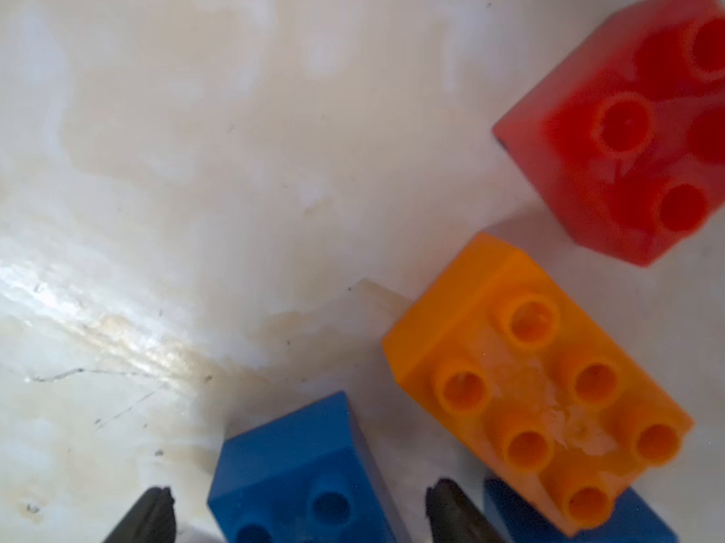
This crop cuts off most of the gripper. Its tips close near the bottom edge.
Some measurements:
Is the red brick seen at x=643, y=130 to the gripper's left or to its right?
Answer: right
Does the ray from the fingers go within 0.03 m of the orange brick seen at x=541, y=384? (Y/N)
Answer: N
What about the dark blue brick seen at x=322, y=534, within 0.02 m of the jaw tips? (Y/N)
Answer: Y
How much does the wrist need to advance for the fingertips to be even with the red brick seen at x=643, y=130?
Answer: roughly 1 cm
